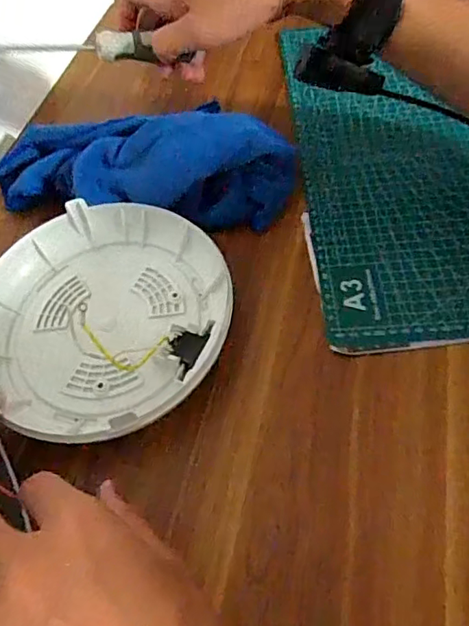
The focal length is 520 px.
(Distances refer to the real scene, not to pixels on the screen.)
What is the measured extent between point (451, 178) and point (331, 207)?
11.9cm

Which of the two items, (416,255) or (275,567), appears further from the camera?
(416,255)

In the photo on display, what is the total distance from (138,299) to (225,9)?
0.777ft

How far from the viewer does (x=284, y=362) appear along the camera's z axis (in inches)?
16.08

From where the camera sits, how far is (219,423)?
0.390 meters

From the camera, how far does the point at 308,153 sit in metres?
0.519

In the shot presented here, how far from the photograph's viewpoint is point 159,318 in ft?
1.412

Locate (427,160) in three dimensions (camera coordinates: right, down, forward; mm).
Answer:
(191, -150, 503)

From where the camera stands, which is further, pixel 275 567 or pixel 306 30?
pixel 306 30

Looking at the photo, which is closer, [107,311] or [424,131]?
[107,311]

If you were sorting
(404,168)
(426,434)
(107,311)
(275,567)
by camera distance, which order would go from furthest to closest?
(404,168) → (107,311) → (426,434) → (275,567)

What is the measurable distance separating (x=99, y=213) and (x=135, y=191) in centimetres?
3.8

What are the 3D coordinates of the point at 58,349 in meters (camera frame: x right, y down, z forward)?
(-0.141, 0.028, 0.425)

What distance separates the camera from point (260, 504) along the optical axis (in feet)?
1.188

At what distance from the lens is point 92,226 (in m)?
0.467

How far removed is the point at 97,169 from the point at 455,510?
39.0 cm

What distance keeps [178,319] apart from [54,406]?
0.373 ft

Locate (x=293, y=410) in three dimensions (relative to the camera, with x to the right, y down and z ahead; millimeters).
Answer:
(43, 69, 391)

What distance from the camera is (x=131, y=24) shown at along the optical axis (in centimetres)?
42.1

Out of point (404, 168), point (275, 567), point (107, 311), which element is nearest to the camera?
point (275, 567)

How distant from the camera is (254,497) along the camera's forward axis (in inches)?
14.33

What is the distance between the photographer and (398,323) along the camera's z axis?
41.3cm

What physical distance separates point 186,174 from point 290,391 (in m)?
0.209
